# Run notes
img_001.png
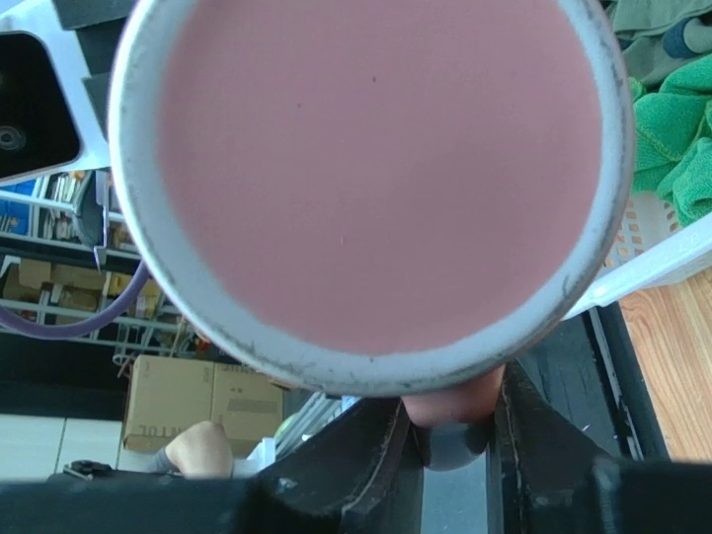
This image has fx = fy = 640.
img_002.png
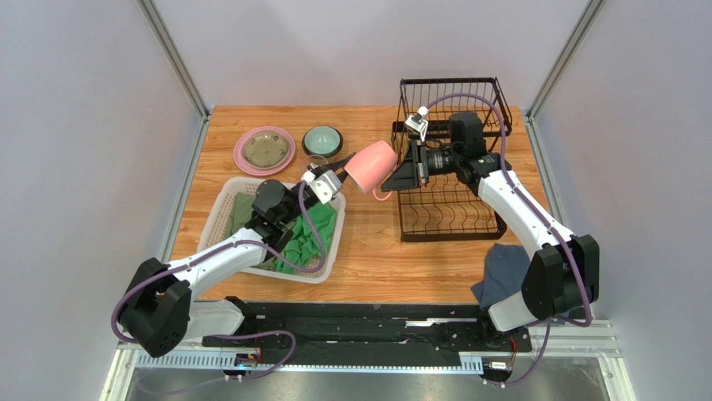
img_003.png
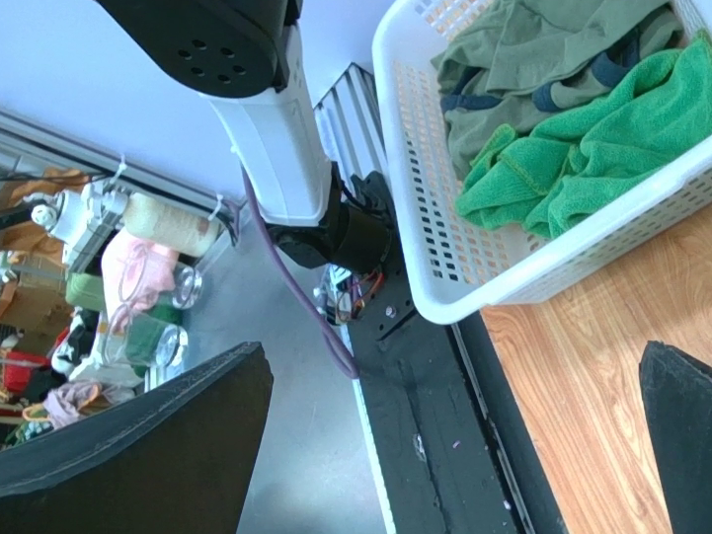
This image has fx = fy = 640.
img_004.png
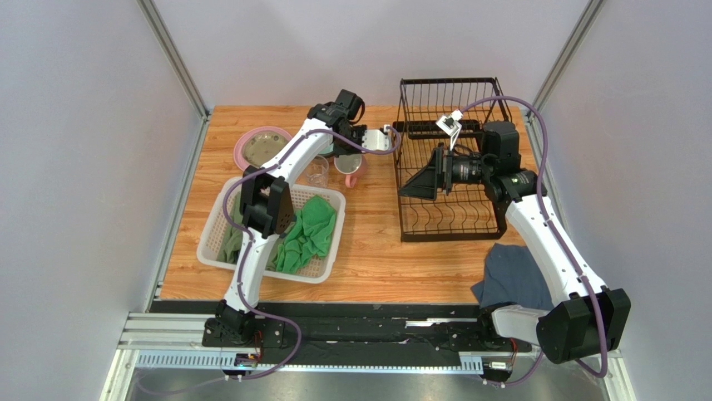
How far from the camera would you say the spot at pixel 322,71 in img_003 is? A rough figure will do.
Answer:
I'd estimate 87cm.
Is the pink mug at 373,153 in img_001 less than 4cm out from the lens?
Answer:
nope
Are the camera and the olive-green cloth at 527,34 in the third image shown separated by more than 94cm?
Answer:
nope
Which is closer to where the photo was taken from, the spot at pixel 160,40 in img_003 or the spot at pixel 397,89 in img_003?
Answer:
The spot at pixel 160,40 in img_003, it seems.
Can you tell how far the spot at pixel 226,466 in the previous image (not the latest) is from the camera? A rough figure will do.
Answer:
13cm from the camera.
